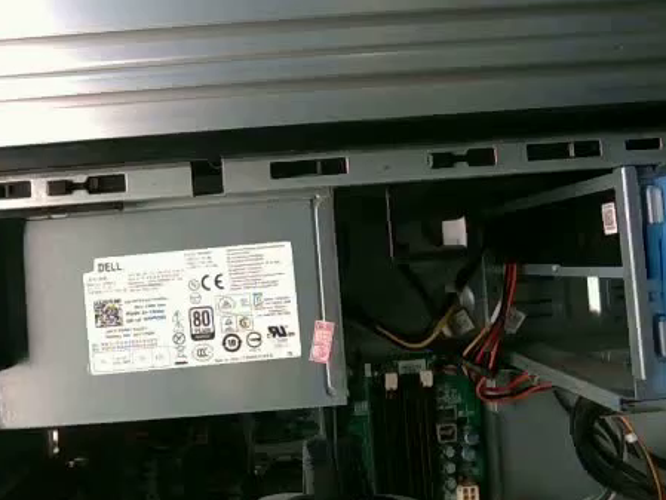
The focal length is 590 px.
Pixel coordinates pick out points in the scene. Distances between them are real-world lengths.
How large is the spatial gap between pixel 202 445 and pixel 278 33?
26.2cm

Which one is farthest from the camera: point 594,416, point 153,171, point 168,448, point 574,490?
point 574,490

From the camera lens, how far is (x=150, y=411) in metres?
0.21

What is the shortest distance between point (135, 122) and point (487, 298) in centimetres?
24.8

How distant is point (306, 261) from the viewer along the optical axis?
21.6cm

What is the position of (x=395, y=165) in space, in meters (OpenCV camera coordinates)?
(0.022, -0.030, 0.210)

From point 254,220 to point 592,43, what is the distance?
0.29m

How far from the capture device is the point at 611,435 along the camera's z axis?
1.112 ft

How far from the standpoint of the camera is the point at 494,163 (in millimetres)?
213

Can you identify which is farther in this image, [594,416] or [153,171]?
[594,416]

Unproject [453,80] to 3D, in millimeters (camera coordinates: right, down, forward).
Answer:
(77, -110, 385)

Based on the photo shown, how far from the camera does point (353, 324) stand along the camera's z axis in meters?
0.37

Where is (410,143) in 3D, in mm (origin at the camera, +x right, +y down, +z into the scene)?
(27, -38, 210)

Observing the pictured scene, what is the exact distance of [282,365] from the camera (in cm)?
21.4

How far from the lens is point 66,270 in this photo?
0.21m

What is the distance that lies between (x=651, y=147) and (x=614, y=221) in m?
0.03

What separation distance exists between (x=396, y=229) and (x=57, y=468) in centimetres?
21.6

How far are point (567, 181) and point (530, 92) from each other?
13.8cm

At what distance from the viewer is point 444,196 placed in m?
0.22

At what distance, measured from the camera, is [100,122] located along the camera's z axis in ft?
1.20

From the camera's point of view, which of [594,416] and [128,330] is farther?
[594,416]

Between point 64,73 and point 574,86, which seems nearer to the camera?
point 64,73

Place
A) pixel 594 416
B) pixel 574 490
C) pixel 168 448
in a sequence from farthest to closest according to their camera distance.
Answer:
pixel 574 490 > pixel 168 448 > pixel 594 416
